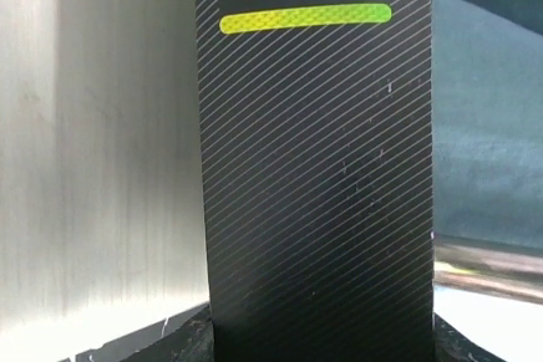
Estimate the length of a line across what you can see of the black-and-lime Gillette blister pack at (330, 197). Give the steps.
True size ≈ 5.1 cm
Edges: (204, 199), (431, 197)
Size in the image = √((431 - 204)² + (199 - 197)²) = 227 px
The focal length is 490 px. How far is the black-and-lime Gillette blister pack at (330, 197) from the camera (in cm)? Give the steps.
Distance from the camera = focal length · true size / size in the image = 490 · 5.1 / 227 = 11.0 cm
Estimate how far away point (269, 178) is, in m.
0.109
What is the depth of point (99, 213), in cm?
14.5
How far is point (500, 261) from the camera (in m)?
0.210
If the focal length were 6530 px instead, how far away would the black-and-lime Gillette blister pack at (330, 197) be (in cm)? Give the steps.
Distance from the camera = focal length · true size / size in the image = 6530 · 5.1 / 227 = 146.7 cm
